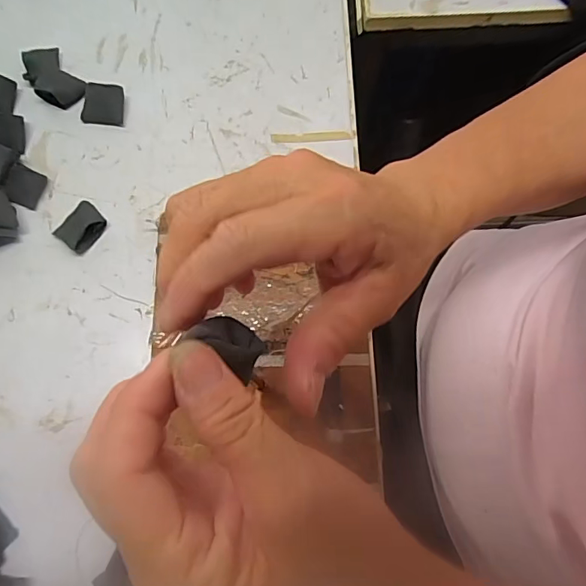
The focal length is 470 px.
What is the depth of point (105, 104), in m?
0.443
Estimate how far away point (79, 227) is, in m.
0.414
